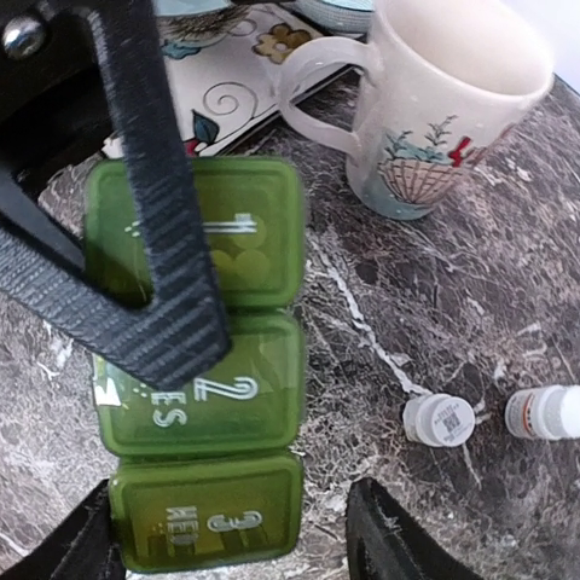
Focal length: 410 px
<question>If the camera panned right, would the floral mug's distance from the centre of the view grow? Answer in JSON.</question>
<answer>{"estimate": "no"}</answer>
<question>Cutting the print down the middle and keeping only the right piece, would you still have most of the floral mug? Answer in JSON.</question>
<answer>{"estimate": "yes"}</answer>
